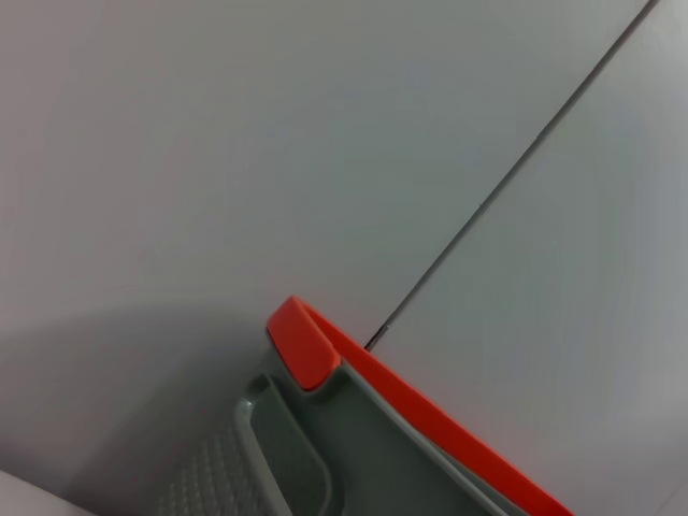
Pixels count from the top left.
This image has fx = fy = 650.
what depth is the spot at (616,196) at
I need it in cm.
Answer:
54.1 centimeters.
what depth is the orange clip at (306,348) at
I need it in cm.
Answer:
32.2 centimeters.
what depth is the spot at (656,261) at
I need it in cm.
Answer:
57.4 centimeters.
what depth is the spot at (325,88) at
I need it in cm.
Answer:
43.2 centimeters.
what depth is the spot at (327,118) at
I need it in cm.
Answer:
43.7 centimeters.
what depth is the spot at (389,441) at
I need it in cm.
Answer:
24.8 centimeters.
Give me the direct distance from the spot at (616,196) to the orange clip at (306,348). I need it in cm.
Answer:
34.1 centimeters.
